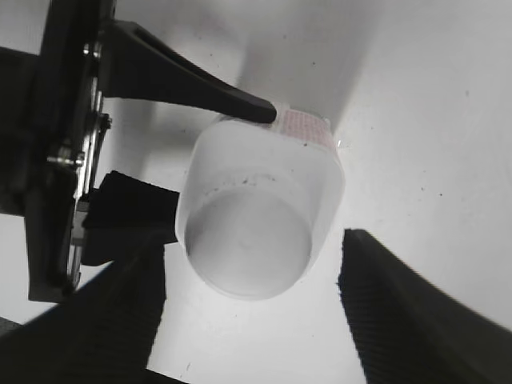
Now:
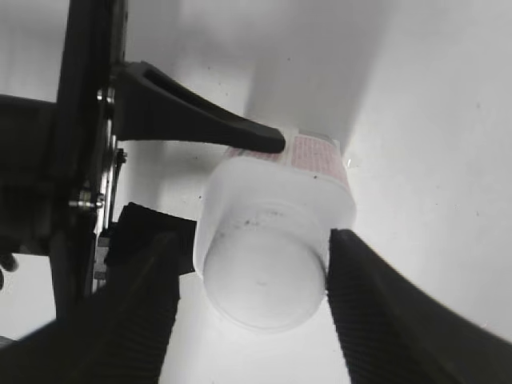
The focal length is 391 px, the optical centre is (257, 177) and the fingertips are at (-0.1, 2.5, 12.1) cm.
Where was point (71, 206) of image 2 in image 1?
[50, 161]
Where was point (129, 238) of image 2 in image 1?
[109, 205]
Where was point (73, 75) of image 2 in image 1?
[59, 26]
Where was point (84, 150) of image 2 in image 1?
[66, 106]
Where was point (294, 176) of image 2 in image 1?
[284, 142]
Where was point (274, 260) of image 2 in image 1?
[259, 224]
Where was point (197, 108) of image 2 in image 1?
[188, 71]
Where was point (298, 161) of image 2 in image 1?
[288, 131]
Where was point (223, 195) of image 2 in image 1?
[208, 158]
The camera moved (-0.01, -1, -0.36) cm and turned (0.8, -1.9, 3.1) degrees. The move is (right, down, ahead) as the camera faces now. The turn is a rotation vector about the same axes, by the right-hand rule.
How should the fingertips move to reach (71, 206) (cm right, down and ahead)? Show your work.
Match in image 1: (50, 161)
Lens distortion: small
Without the rotation = (50, 161) rotated by (-0.8, 1.9, -3.1) degrees = (66, 177)
Parallax in y = 177 - 206 = -29 px
Pixels from centre = 177 - 177 = 0 px
Depth = (focal length * move down - pixels from centre * move ahead) / parallax = (391 * (-1) - 0 * (-0.36)) / (-29) = (-391 - 0) / (-29) = -391 / (-29) = 13.5 cm
Right of the camera = (x - centre x) * depth / focal length = (71 - 257) * 13.5 / 391 = -6.4 cm
Down from the camera = (y - centre y) * depth / focal length = (206 - 177) * 13.5 / 391 = 1.0 cm
Offset = (right, down, depth) - fingertips = (-6.4, 1.0, 13.5) - (-0.1, 2.5, 12.1) = (-6.3, -1.5, 1.4) cm
Would the fingertips close on that exact spot? no
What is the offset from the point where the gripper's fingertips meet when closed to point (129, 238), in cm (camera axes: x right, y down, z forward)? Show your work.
Match in image 1: (109, 205)
Lens distortion: small
Without the rotation = (109, 205) rotated by (-0.8, 1.9, -3.1) degrees = (125, 218)
Parallax in y = 218 - 238 = -20 px
Pixels from centre = 218 - 177 = 41 px
Depth = (focal length * move down - pixels from centre * move ahead) / parallax = (391 * (-1) - 41 * (-0.36)) / (-20) = (-391 - (-14.76)) / (-20) = -376.24 / (-20) = 18.8 cm
Right of the camera = (x - centre x) * depth / focal length = (129 - 257) * 18.8 / 391 = -6.2 cm
Down from the camera = (y - centre y) * depth / focal length = (238 - 177) * 18.8 / 391 = 2.9 cm
Offset = (right, down, depth) - fingertips = (-6.2, 2.9, 18.8) - (-0.1, 2.5, 12.1) = (-6.1, 0.4, 6.7) cm
Would the fingertips close on that exact spot? no
